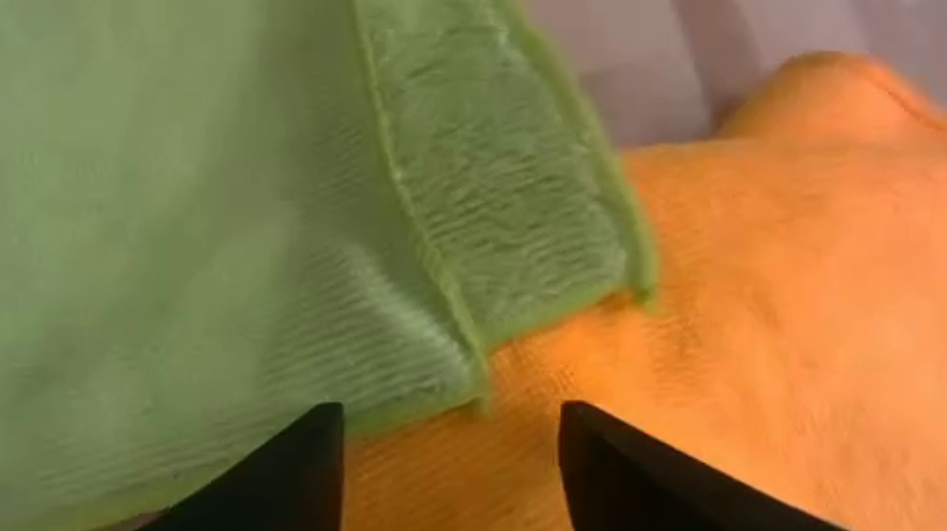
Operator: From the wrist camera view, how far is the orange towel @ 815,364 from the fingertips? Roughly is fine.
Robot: 78 mm.
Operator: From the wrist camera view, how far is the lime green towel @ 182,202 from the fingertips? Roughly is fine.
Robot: 76 mm.
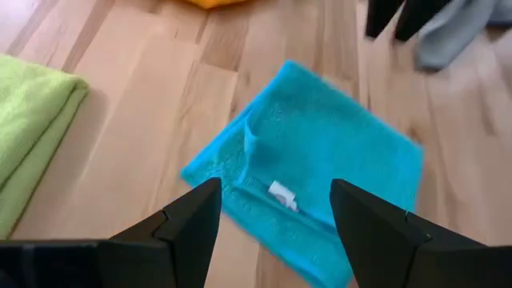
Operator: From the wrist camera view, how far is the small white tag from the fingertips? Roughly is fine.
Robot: 104 mm.
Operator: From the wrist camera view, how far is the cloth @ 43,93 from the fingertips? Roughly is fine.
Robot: 185 mm.
